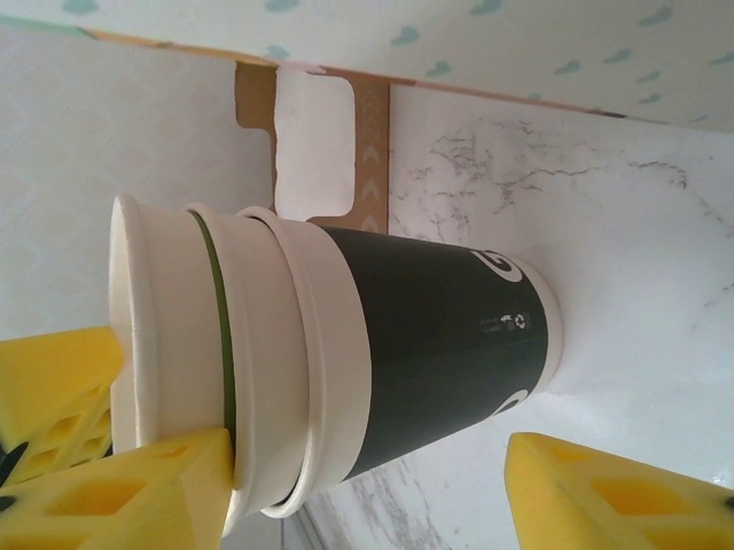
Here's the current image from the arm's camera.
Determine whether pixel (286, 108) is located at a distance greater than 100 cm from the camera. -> no
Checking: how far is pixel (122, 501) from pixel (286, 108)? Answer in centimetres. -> 39.7
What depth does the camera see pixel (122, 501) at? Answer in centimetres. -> 7.1
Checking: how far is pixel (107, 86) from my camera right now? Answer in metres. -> 0.452
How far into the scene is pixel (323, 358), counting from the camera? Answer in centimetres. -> 9.4
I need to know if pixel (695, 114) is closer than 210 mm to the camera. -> yes
